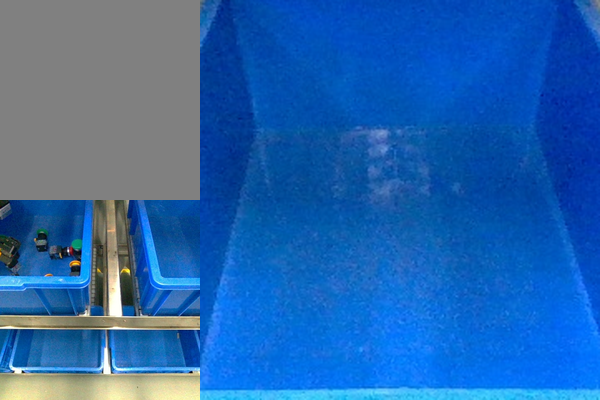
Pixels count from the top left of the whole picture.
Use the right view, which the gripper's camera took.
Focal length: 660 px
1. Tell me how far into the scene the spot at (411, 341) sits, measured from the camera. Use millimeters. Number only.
538
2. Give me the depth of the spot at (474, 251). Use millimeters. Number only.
620
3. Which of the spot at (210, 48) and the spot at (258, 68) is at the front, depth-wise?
spot at (210, 48)
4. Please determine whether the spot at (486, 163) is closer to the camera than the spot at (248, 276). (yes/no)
no
